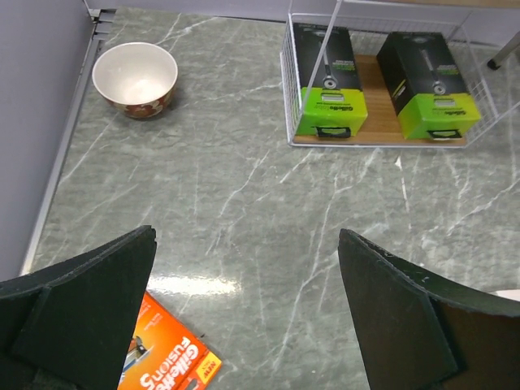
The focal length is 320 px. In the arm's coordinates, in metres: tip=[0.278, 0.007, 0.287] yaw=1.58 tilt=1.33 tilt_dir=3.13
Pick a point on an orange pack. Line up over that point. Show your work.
Orange pack: at (166, 359)
Spot straight below the gripper: (232, 306)
Error right in the image ~ -0.070 m
Error up in the image ~ -0.060 m
Image right, in the arm's axes = (cos(yaw), sin(yaw)) = (cos(1.58), sin(1.58)) = (-0.009, 1.000)
Image up, in the arm's axes = (-sin(yaw), cos(yaw)) = (-1.000, -0.009)
Move = error right * image right + error up * image up = -0.070 * (-0.009, 1.000) + (-0.060) * (-1.000, -0.009) = (0.061, -0.069) m
Goal = tip + move = (0.278, 0.007) + (0.061, -0.069) = (0.339, -0.062) m
Distance to move = sqrt(0.061**2 + (-0.069)**2) = 0.092 m
Already lined up (within 0.02 m)? 0.092 >= 0.02, so no
